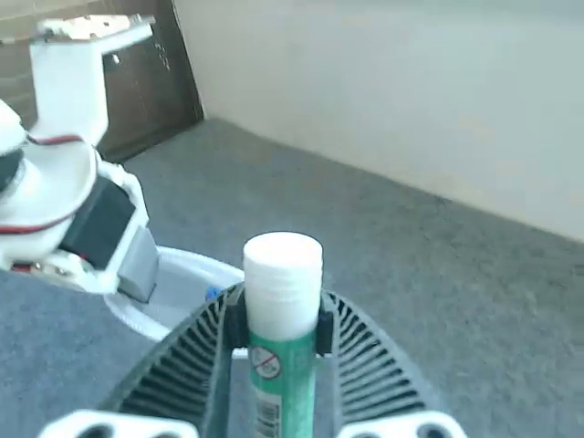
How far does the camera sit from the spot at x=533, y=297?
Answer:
Roughly 38.8 cm from the viewpoint.
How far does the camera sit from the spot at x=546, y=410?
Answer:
Roughly 30.8 cm from the viewpoint.
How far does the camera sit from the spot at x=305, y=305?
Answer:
Roughly 11.3 cm from the viewpoint.
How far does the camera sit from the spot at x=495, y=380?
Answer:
Roughly 33.1 cm from the viewpoint.
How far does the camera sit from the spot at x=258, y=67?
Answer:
Roughly 59.0 cm from the viewpoint.
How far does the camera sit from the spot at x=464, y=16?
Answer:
Roughly 37.5 cm from the viewpoint.
